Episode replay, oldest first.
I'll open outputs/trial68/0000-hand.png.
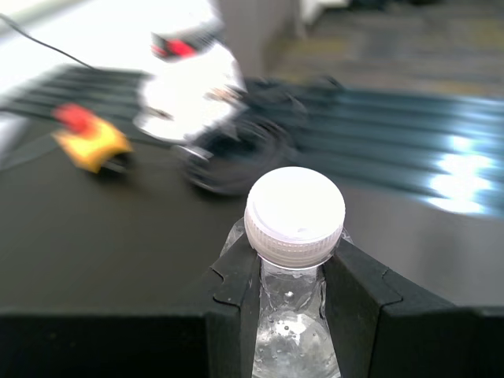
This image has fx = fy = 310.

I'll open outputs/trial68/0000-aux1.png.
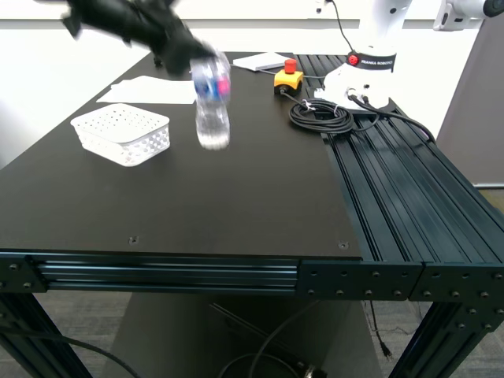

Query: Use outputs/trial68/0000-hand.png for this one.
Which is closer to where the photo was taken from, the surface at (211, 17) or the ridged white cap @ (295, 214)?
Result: the ridged white cap @ (295, 214)
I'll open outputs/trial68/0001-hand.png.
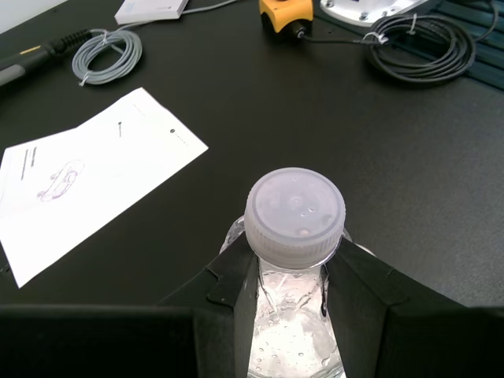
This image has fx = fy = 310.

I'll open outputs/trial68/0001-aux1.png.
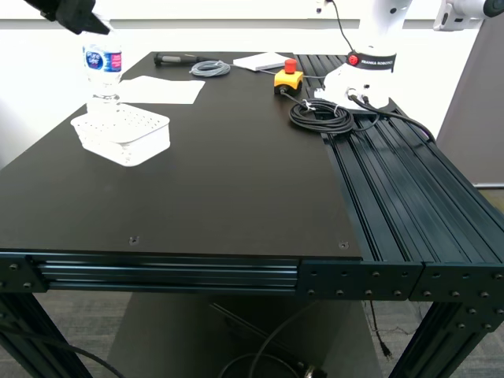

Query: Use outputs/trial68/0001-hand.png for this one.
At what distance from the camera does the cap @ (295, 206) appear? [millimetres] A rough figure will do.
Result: approximately 85 mm
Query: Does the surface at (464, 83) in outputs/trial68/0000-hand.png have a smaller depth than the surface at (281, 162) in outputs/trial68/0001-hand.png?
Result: no
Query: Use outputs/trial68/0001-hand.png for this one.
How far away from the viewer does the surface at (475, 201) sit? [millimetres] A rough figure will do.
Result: approximately 352 mm
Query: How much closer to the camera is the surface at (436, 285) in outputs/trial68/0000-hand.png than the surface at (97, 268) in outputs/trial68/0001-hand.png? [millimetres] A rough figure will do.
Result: 79 mm
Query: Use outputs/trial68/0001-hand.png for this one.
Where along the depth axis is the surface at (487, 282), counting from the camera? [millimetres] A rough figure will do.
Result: approximately 305 mm
